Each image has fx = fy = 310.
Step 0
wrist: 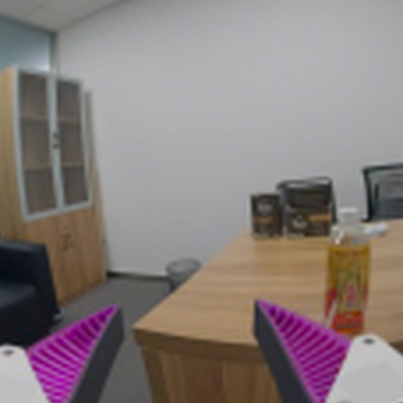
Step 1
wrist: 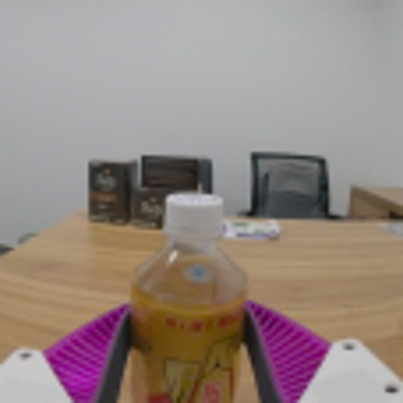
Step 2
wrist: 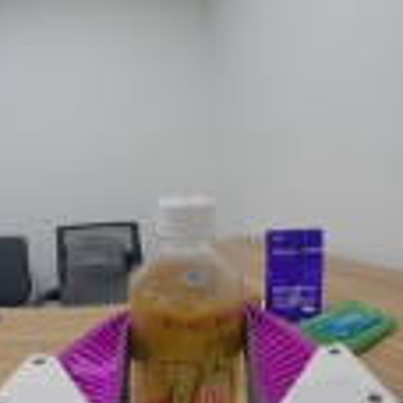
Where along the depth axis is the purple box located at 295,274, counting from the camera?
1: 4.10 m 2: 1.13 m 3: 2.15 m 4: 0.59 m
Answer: 4
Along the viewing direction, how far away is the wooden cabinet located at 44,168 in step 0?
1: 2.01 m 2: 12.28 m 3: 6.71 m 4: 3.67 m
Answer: 1
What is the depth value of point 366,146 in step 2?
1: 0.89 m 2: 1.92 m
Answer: 1
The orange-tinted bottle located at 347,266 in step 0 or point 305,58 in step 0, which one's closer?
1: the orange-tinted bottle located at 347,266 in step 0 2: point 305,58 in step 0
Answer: 1
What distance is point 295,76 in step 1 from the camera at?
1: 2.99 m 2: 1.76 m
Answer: 2
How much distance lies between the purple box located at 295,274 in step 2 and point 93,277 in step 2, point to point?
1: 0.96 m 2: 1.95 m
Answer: 1
